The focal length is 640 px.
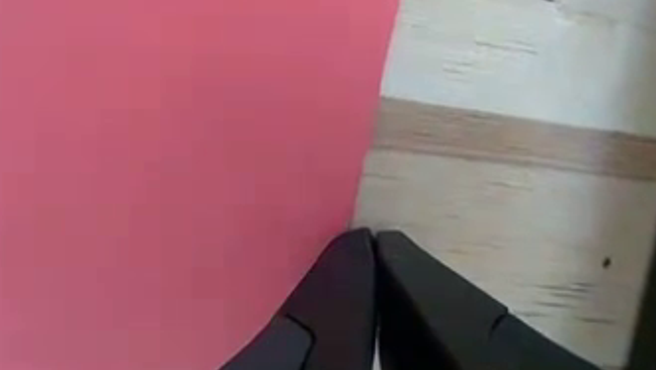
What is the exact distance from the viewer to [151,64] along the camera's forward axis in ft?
0.298

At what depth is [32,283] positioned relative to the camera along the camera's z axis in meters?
0.091

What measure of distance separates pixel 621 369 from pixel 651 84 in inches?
1.92

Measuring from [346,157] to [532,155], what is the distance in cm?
3.0

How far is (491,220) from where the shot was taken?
0.341ft

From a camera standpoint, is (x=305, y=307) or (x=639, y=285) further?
(x=639, y=285)

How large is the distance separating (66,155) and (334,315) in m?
0.046

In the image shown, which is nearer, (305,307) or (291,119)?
(305,307)

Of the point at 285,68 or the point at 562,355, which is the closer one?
the point at 562,355

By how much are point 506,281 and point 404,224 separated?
0.021m

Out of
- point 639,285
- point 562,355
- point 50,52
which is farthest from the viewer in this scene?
point 639,285

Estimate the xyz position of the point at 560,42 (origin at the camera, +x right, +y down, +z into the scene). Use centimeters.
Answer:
(3.6, -2.2, 9.9)

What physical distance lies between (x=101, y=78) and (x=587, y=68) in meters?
0.074

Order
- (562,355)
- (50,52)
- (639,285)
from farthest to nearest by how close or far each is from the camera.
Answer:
(639,285), (50,52), (562,355)

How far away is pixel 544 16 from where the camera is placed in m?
0.097

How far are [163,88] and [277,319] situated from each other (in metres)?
0.039

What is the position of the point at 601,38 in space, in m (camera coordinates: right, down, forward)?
(0.043, -0.023, 0.100)

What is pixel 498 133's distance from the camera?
0.100m

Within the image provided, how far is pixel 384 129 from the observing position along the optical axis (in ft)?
0.321

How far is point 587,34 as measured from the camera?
0.099 metres

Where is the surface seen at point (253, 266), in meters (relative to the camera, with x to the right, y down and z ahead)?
(-0.011, 0.012, 0.099)

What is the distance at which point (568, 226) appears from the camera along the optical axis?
0.350ft

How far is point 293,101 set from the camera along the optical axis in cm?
9.6
